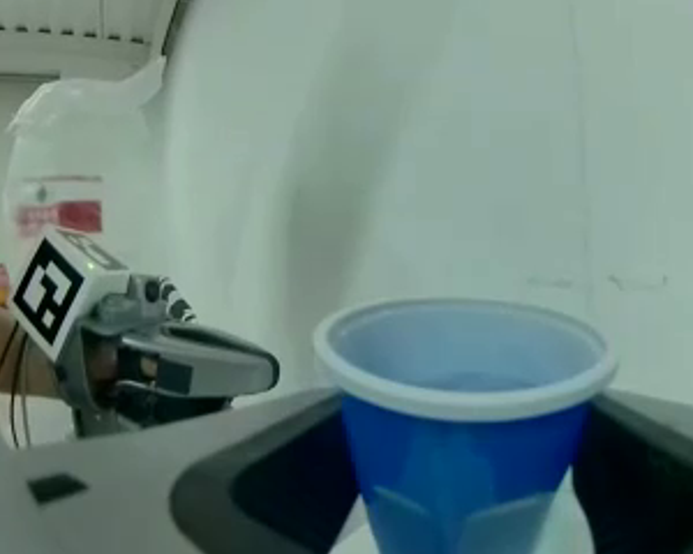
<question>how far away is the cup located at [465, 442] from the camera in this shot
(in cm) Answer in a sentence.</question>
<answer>Along the camera's viewing axis, the cup located at [465, 442] is 8 cm out.</answer>
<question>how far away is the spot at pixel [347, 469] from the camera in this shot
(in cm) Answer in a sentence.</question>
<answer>Along the camera's viewing axis, the spot at pixel [347, 469] is 11 cm out.</answer>
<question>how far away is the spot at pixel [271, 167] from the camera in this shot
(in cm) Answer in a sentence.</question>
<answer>Along the camera's viewing axis, the spot at pixel [271, 167] is 69 cm out.</answer>
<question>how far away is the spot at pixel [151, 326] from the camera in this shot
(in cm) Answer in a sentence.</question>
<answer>Along the camera's viewing axis, the spot at pixel [151, 326] is 28 cm out.</answer>
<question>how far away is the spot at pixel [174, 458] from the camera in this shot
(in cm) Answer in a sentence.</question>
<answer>Along the camera's viewing axis, the spot at pixel [174, 458] is 7 cm out.</answer>
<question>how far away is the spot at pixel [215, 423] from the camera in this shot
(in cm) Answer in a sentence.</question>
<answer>Along the camera's viewing axis, the spot at pixel [215, 423] is 9 cm out.</answer>
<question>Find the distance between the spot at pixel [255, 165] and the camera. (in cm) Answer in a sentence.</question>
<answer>The distance between the lens and the spot at pixel [255, 165] is 77 cm.</answer>
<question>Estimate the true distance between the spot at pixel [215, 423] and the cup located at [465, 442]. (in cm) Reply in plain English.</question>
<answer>Straight-line distance, the spot at pixel [215, 423] to the cup located at [465, 442]: 6 cm.</answer>
